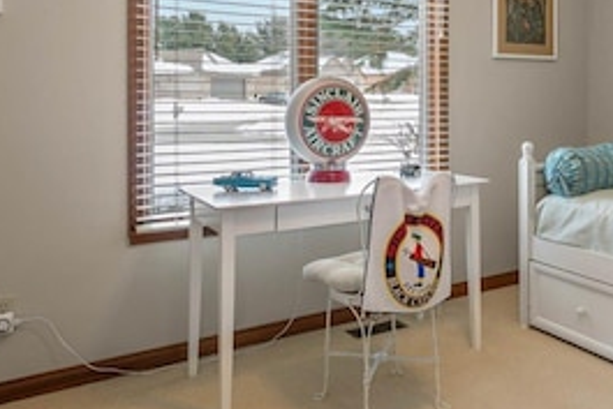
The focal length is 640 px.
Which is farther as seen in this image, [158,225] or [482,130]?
[482,130]

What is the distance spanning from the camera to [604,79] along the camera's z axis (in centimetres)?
368

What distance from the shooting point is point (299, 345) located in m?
3.12

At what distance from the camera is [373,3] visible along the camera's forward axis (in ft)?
10.5

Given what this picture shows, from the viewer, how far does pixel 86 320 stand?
2874mm

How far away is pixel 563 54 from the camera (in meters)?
3.72

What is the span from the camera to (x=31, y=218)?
2.73 m

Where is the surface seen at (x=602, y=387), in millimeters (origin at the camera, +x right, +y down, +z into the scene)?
(1148, 707, 2424)

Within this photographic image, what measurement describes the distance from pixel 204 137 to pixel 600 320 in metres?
1.89

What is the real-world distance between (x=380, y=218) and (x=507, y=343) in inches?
45.3

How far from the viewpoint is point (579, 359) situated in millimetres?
2680

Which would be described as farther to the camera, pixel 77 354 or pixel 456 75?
pixel 456 75

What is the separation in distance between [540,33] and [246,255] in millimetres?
2123

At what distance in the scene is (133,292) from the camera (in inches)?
116

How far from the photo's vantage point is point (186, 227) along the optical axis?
298 centimetres

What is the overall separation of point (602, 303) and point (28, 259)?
2263 mm

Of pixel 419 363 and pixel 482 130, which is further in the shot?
pixel 482 130

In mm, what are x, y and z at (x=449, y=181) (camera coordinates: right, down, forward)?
(523, -84, 2280)

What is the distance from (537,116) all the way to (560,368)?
1.66 meters

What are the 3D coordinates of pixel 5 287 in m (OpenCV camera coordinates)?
(-1.05, 0.27, 2.74)

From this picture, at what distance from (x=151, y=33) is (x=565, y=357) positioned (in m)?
2.22
